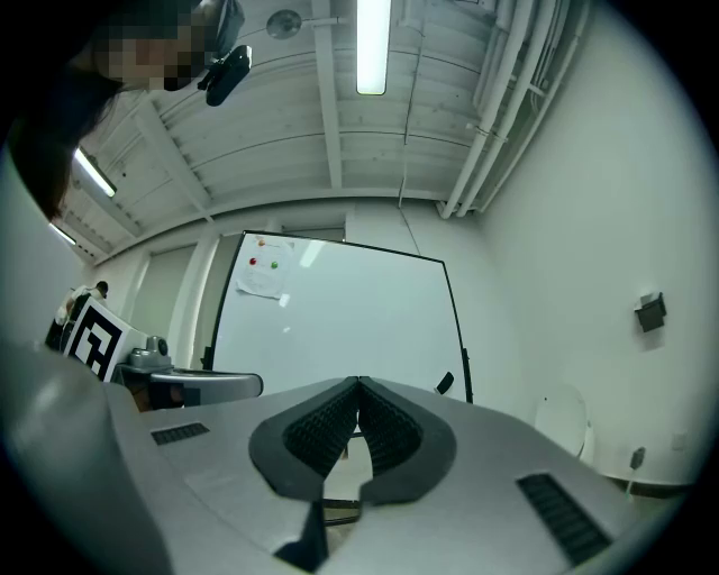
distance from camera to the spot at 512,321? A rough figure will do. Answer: 49 in
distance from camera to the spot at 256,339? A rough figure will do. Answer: 23 in
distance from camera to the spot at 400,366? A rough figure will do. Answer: 28 in
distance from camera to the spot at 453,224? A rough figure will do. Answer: 68 in
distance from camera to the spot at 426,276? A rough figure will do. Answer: 39 in
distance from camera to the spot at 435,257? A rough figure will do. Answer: 60 in
